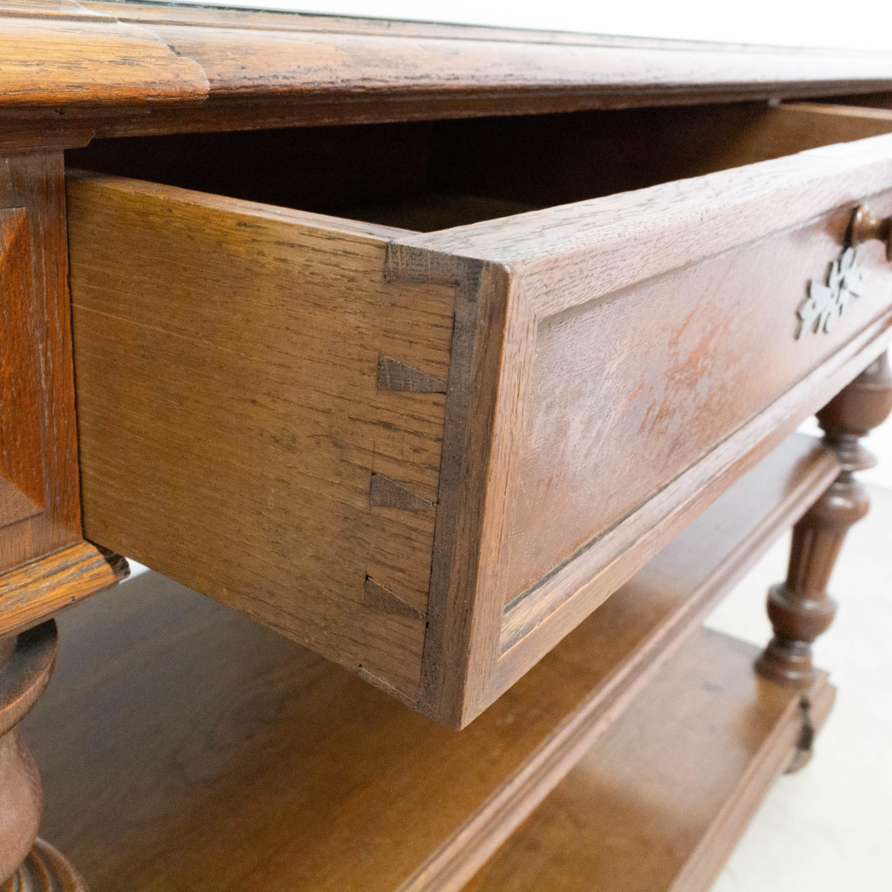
the spot at pixel (392,64) to the spot at pixel (295,231) depth separation: 0.088m
the drawer side panel at (260,412) camera distance: 0.433m
the spot at pixel (455,479) depth from viewpoint: 0.398m
the turned baluster leg at (825,530) camera distance: 1.247m
the spot at pixel (488,287) distance from lens: 0.377m
distance the drawer side panel at (260,412) to the turned baluster leg at (825,530): 0.917m
